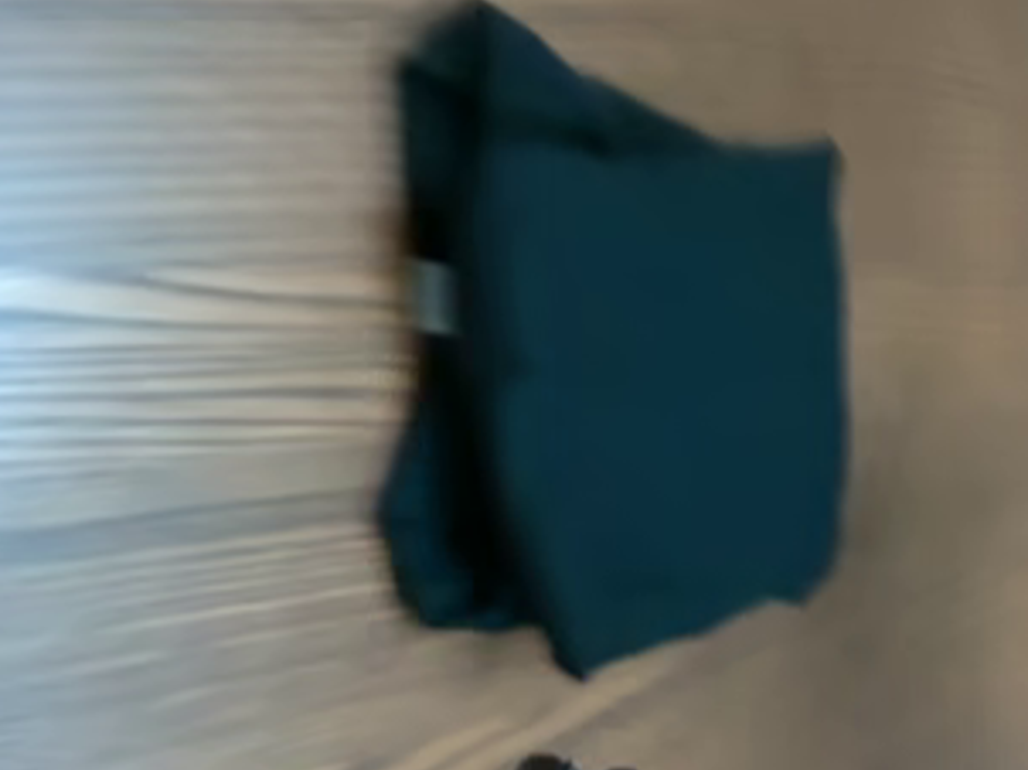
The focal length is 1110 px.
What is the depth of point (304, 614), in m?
0.356
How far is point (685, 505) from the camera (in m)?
0.404
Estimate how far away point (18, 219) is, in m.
0.307
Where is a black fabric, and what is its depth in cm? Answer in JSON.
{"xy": [607, 505], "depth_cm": 37.6}
